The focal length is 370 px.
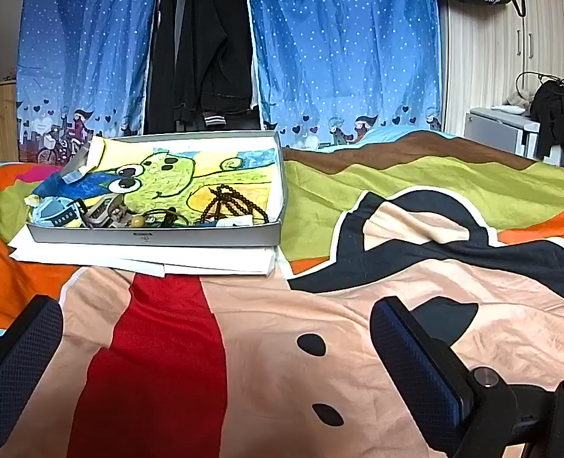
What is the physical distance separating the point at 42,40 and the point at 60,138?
42.3 centimetres

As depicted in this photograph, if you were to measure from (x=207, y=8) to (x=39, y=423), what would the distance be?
1285 mm

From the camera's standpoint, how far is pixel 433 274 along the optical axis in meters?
0.427

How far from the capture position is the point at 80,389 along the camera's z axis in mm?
241

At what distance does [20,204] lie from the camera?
53.7 centimetres

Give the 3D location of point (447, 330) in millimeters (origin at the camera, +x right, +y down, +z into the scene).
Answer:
(176, 107, 349)

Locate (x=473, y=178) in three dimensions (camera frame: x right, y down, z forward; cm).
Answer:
(32.3, -7.5, 55.2)

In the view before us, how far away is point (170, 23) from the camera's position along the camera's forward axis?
110.2 centimetres

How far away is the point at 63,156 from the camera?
125.9cm

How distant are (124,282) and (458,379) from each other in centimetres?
40.2

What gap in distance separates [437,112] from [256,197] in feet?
3.114

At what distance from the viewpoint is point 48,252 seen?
1.368 ft

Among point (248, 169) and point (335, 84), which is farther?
point (335, 84)

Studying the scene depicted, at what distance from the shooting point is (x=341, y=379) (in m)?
0.297

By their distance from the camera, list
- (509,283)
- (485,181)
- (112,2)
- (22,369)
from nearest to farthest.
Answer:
1. (22,369)
2. (509,283)
3. (485,181)
4. (112,2)

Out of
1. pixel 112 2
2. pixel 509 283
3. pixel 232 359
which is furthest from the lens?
pixel 112 2

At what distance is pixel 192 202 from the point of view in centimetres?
50.0

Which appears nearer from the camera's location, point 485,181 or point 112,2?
point 485,181

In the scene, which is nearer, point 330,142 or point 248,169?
point 248,169

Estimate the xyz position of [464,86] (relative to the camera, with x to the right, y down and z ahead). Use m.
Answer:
(0.704, -0.501, 1.181)

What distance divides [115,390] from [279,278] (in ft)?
0.785

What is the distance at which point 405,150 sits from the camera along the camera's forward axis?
0.666 metres

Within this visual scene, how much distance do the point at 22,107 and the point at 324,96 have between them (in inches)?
46.64
